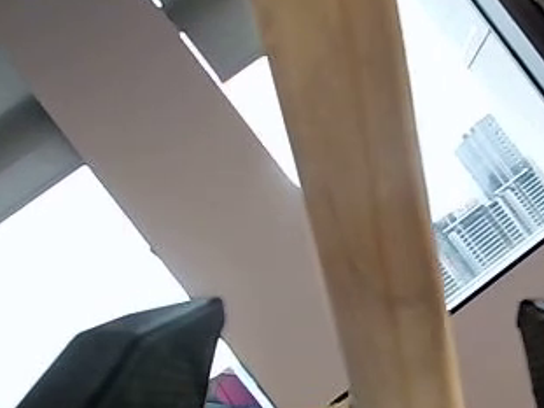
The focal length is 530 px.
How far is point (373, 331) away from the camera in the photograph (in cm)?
7.8

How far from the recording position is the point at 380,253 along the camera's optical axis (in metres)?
0.074

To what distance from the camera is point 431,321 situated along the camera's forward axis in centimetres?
7.7

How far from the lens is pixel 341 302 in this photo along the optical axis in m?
0.081

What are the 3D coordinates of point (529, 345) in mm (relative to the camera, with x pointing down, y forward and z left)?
(26, 90, -47)

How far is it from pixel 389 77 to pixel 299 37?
0.041 ft

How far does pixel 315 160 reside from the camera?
7.6cm

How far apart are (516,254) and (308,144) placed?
1.828m

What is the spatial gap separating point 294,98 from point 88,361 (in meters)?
0.044

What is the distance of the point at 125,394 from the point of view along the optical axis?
68 mm

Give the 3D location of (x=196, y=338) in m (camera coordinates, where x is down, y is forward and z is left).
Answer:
(0.022, 0.088, 0.012)

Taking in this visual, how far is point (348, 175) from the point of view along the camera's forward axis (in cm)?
7.3

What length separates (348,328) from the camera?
3.21 inches

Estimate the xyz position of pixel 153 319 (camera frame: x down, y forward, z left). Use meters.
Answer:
(0.017, 0.081, 0.018)

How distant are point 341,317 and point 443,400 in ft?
0.072

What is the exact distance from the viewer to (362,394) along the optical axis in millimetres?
81
